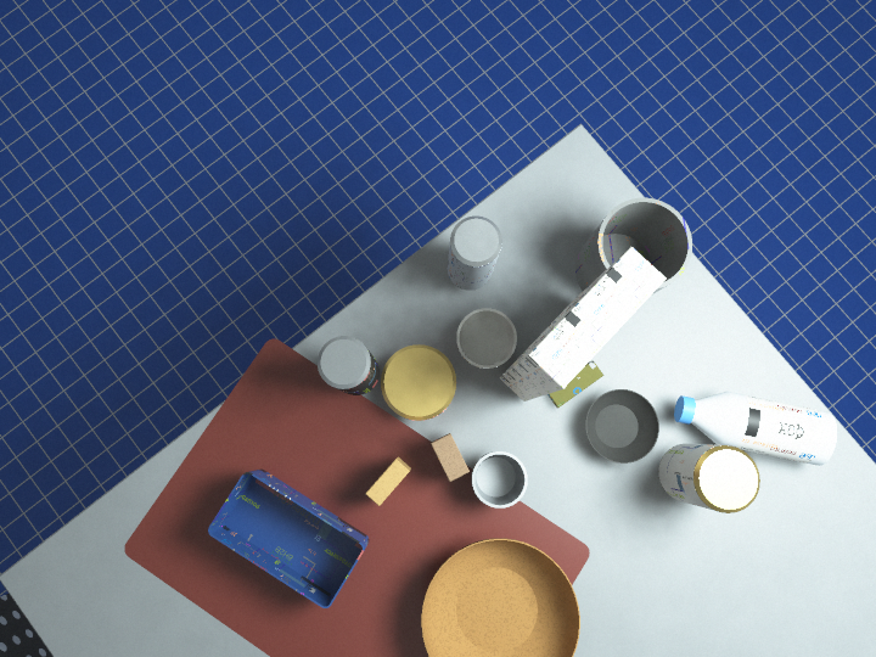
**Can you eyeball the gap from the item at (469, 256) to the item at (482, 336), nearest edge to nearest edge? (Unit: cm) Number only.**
2.8

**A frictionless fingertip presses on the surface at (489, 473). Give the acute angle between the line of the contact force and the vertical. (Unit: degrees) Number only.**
0

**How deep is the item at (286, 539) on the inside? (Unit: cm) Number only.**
5.9

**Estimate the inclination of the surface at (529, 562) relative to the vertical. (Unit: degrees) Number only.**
53

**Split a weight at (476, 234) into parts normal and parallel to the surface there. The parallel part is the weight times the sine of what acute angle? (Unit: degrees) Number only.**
0

